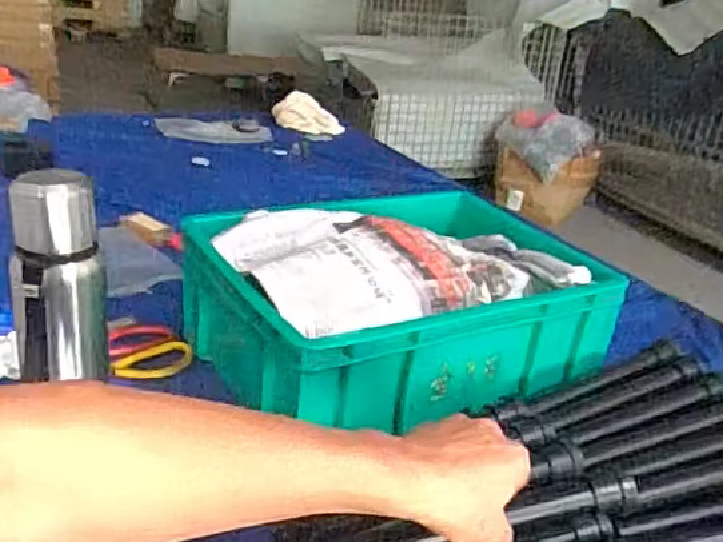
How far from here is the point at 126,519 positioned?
0.351 meters

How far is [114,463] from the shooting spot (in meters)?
0.350

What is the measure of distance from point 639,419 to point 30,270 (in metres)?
0.569

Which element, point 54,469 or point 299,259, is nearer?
point 54,469

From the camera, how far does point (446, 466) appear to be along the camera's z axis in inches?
18.18

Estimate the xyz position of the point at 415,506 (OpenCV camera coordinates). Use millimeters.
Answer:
(32, 141, 445)

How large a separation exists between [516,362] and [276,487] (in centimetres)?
40.9

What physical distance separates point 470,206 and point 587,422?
0.366 m

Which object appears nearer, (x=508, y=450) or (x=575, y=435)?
(x=508, y=450)

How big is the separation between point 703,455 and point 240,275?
0.459 meters

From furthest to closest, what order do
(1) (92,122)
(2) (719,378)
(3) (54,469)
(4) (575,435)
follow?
(1) (92,122) → (2) (719,378) → (4) (575,435) → (3) (54,469)

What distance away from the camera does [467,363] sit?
716 mm

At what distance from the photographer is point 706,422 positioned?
0.723 metres

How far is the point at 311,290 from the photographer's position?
0.693m

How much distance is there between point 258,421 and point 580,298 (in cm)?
44.0

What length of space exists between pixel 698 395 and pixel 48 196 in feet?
2.108

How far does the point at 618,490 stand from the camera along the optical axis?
557mm

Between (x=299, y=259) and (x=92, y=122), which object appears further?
(x=92, y=122)

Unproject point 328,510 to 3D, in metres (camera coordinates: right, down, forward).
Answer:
(-0.019, 0.140, 0.434)

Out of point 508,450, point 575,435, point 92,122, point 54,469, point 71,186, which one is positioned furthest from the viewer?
point 92,122

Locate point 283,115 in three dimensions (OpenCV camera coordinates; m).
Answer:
(-0.185, -0.368, 1.755)

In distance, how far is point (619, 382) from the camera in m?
0.778

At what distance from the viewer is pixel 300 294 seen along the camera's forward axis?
687mm
